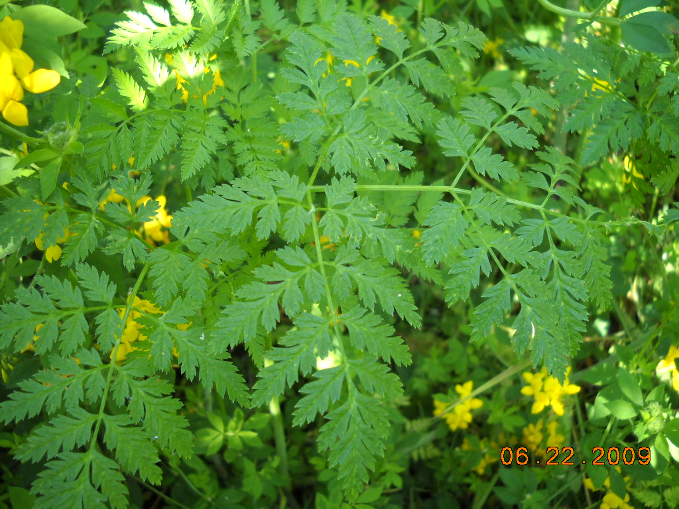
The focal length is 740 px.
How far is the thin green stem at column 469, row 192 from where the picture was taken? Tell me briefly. 313 mm or so.
